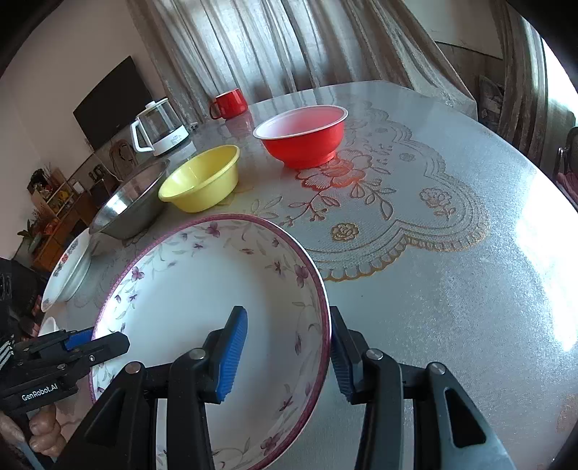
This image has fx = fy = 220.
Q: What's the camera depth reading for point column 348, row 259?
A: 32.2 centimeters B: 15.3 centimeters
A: B
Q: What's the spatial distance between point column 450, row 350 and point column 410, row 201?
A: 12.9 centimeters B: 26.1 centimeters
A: A
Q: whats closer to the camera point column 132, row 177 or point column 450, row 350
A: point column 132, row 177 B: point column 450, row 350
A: B
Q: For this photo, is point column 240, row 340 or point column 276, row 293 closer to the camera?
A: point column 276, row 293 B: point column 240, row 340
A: B
